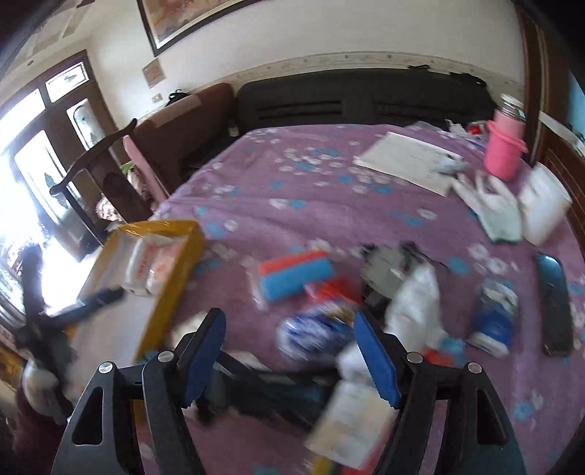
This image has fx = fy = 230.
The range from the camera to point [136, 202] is 73.7cm.
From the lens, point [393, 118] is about 103.8cm away.
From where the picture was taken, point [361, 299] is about 20.3cm away.
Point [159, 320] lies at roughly 23.2cm from the camera.
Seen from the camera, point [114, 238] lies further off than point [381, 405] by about 23.4cm.
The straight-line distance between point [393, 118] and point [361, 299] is 129.0cm.
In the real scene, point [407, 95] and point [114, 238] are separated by 147.5cm, point to point.
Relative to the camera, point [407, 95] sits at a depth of 92.7cm.
